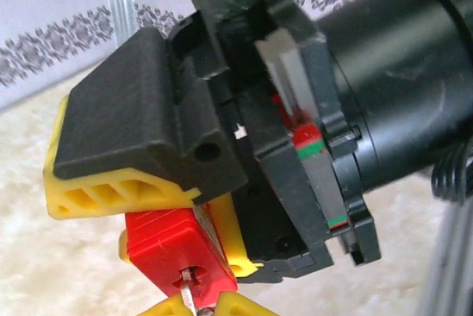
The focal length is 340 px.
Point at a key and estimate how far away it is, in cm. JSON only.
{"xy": [189, 300], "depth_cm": 8.9}
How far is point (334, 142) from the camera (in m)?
0.077
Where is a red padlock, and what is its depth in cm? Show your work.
Position in the image: (177, 243)
Edges: (146, 276), (208, 233)
Span in pixels = sqrt((208 - 146)^2 + (276 - 233)^2) = 75 px
Real span ≈ 2.1 cm
Distance from the camera = focal length * real span / span in pixels = 340 * 2.1 / 75 = 9.5 cm
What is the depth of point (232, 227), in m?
0.128
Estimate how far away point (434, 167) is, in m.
0.091
